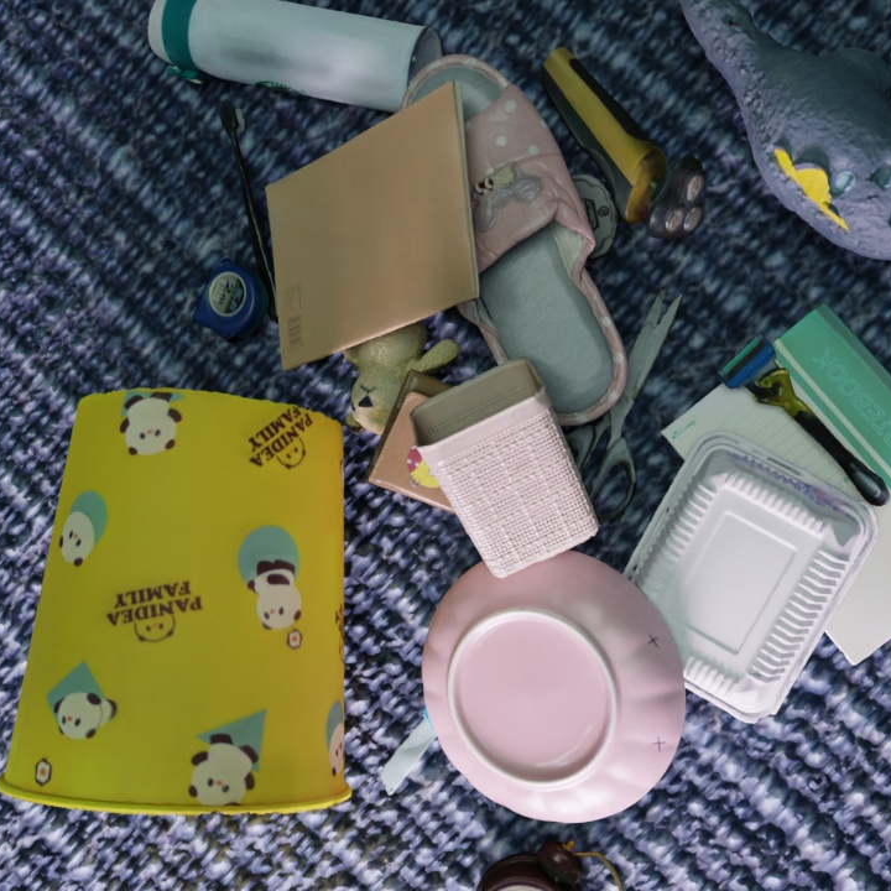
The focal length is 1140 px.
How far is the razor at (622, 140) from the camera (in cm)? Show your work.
Opposite edges: (541, 79), (703, 216)
True span across the line of sight ≈ 15.3 cm
Span in the image = √((703 − 541)² + (216 − 79)²) = 212 px
Depth = focal length × true span / span in the image = 1140 × 15.3 / 212 = 82.3 cm
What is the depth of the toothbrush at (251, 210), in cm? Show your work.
Opposite edges: (225, 100), (277, 315)
True span across the line of sight ≈ 17.4 cm
Span in the image = √((277 − 225)² + (315 − 100)²) = 221 px
Depth = focal length × true span / span in the image = 1140 × 17.4 / 221 = 89.8 cm
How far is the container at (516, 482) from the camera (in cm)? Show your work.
Opposite edges: (463, 382), (546, 560)
True span across the line of sight ≈ 13.1 cm
Span in the image = √((546 − 463)² + (560 − 382)²) = 196 px
Depth = focal length × true span / span in the image = 1140 × 13.1 / 196 = 76.2 cm
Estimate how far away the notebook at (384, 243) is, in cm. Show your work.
Opposite edges: (452, 84), (285, 370)
True span across the line of sight ≈ 23.5 cm
Span in the image = √((452 − 285)² + (370 − 84)²) = 331 px
Depth = focal length × true span / span in the image = 1140 × 23.5 / 331 = 80.9 cm
